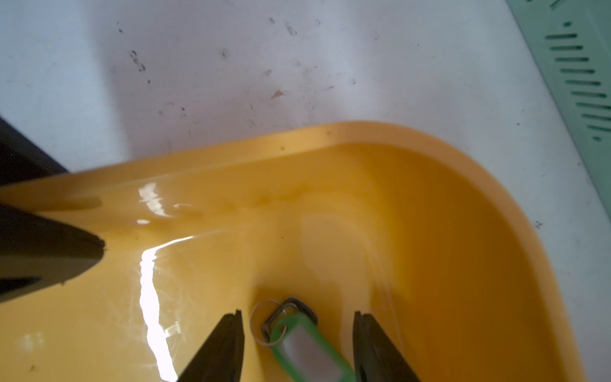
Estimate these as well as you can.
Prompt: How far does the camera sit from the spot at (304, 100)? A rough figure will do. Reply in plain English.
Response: 5 inches, roughly.

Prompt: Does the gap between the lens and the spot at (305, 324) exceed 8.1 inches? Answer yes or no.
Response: no

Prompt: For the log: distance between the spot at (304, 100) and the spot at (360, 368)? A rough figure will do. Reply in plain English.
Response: Looks like 5 inches.

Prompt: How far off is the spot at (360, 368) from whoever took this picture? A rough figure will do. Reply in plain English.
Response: It's roughly 3 inches from the lens.

